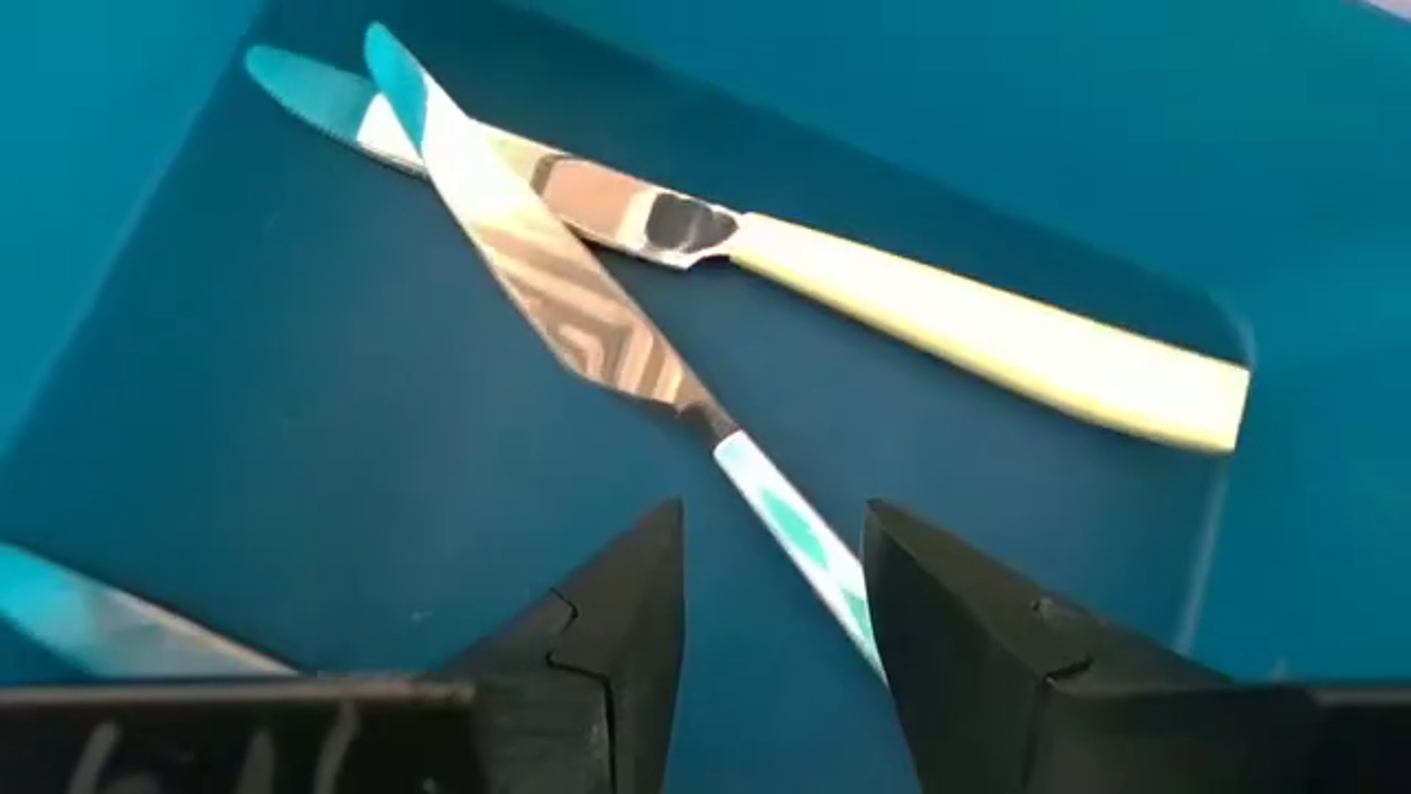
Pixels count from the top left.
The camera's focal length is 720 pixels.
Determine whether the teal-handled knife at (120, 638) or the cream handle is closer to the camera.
The teal-handled knife
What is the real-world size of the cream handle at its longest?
11.1 cm
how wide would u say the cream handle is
1.8 cm
